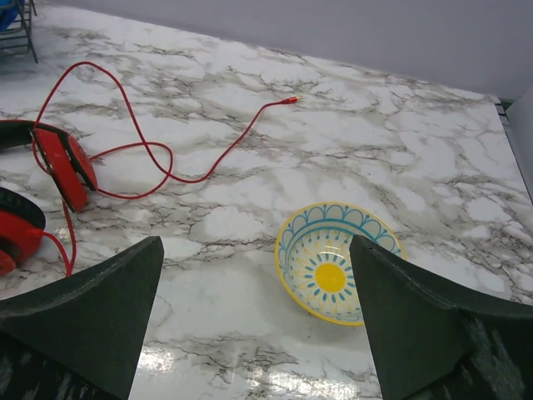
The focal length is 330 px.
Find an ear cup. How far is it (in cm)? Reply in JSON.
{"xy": [60, 157], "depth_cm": 29.7}
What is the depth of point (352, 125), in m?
0.486
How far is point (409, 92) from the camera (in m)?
0.555
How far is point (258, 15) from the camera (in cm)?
54.7
